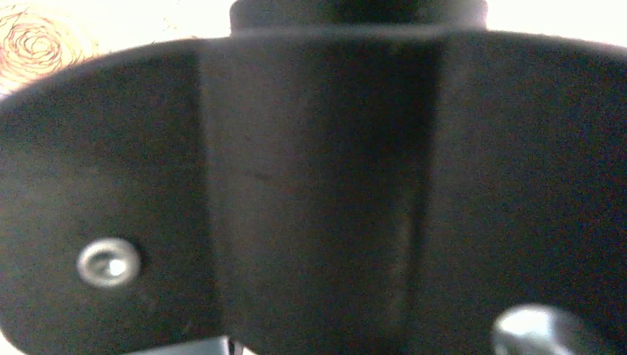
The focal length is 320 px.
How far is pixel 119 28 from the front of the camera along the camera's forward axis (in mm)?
131

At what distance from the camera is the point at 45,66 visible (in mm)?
118

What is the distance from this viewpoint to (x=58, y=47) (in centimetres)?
12.1

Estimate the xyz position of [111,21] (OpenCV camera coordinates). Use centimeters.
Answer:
(-8.4, -6.3, 13.0)

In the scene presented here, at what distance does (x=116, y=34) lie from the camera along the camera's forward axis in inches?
5.12

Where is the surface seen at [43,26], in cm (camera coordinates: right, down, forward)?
(-10.2, -5.6, 11.9)

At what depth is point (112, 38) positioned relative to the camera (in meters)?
0.129

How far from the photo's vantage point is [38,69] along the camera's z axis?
117 mm

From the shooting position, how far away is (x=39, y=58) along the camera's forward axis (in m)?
0.118

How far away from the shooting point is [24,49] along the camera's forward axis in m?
0.116

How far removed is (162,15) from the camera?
13.8cm
